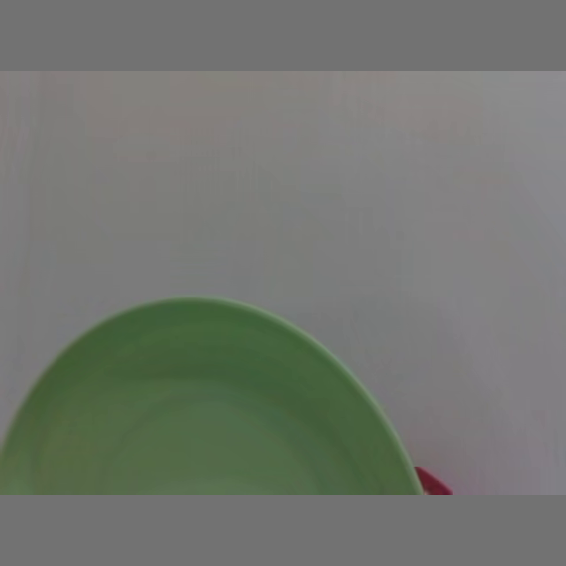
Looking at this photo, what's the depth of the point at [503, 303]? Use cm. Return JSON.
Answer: {"value_cm": 41.8}
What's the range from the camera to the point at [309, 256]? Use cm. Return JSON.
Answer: {"value_cm": 46.5}
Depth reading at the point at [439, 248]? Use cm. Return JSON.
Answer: {"value_cm": 43.1}
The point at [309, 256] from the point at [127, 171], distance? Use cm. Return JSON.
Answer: {"value_cm": 19.2}
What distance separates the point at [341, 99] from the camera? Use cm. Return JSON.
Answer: {"value_cm": 45.1}
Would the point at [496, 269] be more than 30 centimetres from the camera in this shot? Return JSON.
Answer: {"value": true}
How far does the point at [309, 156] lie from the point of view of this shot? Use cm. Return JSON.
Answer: {"value_cm": 45.8}
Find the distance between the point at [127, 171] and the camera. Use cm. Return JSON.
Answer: {"value_cm": 50.6}
